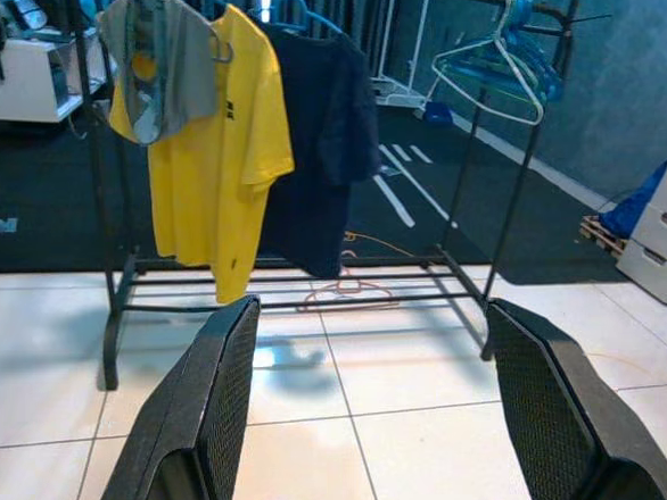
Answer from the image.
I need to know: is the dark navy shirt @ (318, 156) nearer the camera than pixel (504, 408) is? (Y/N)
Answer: N
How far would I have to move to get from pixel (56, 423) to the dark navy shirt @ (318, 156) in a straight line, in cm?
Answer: roughly 73.3 centimeters
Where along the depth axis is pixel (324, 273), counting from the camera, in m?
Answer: roughly 1.010 meters
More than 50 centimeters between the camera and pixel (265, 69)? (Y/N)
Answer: Y
